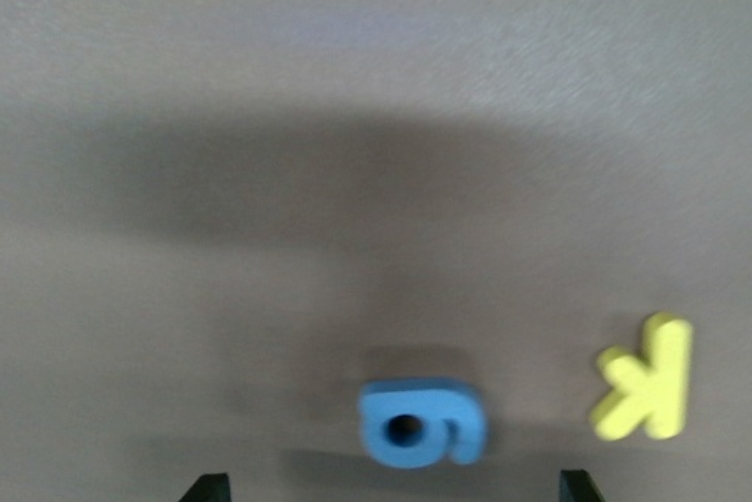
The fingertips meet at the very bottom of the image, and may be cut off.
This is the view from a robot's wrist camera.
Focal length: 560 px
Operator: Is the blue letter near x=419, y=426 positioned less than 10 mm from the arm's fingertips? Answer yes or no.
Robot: No.
